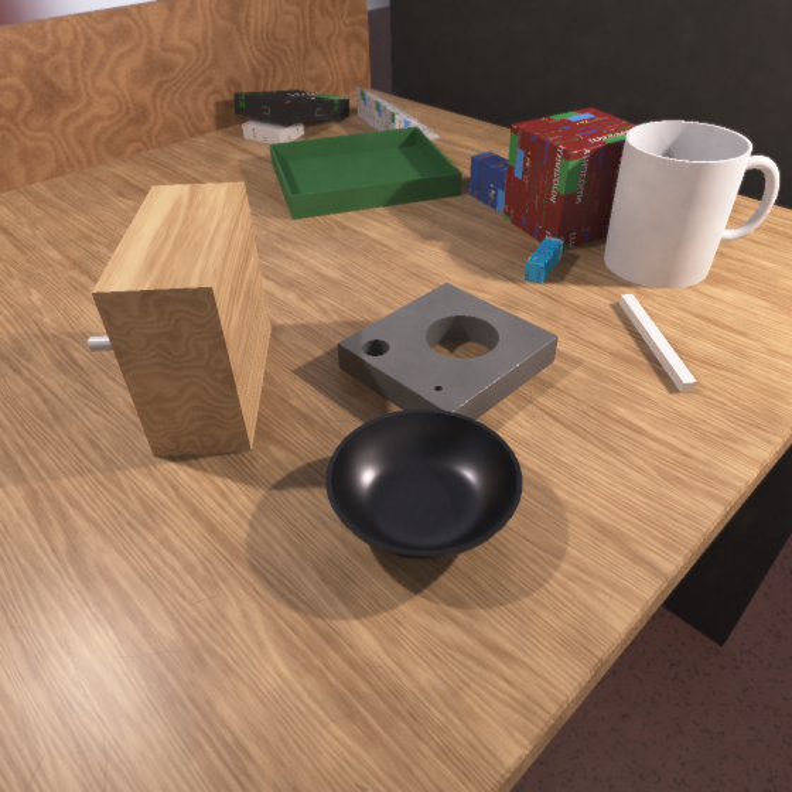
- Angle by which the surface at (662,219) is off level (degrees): 89°
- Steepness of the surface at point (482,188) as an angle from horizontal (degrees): 90°
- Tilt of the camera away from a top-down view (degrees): 49°
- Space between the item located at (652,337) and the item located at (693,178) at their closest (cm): 3.2 cm
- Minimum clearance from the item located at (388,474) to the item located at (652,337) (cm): 15.3 cm
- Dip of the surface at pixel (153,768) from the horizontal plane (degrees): 0°
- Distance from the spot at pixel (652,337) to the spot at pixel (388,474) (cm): 23.5 cm
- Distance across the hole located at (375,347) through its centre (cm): 2.0 cm
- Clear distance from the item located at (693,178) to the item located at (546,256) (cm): 3.8 cm
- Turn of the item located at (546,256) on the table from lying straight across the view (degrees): 61°
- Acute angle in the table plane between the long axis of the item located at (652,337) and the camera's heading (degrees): 5°
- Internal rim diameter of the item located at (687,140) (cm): 8.9 cm
